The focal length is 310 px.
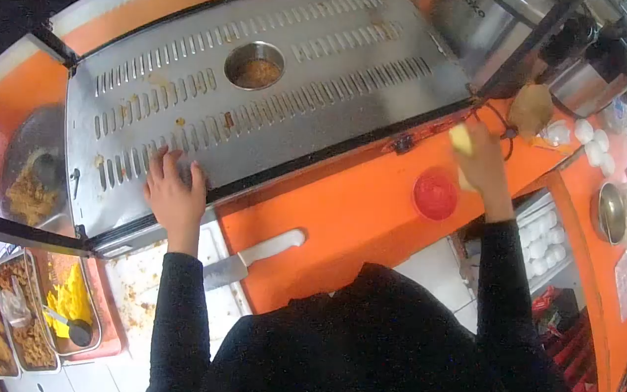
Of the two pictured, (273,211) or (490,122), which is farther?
(490,122)

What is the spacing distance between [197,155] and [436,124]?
1.540ft

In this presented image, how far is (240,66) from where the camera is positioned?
21.52 inches

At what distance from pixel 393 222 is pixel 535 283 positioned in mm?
981

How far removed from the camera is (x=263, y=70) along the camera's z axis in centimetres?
54.1

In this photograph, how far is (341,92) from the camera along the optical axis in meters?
0.545

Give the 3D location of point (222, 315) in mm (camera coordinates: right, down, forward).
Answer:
(-176, 235, 544)

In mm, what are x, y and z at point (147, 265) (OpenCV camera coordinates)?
(-347, 152, 559)

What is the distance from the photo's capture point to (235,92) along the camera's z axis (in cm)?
53.0

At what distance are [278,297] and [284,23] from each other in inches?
22.55

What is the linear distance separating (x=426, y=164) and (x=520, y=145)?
0.318 meters

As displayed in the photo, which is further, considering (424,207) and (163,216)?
(424,207)

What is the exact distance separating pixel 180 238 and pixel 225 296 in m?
0.194

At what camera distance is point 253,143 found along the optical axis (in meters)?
0.508

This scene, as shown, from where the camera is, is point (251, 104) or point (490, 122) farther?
point (490, 122)

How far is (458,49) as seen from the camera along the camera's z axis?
0.611 m

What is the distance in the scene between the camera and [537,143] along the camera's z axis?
0.691 m

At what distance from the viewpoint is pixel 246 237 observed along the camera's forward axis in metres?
0.593

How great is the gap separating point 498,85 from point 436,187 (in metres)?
0.279

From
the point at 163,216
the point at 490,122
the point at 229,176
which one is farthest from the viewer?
the point at 490,122

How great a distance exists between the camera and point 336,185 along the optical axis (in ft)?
2.142

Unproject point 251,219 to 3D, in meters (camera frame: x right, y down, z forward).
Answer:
(-0.123, 0.048, 0.598)

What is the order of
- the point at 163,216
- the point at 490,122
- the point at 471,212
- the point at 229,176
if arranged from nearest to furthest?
the point at 163,216 → the point at 229,176 → the point at 471,212 → the point at 490,122
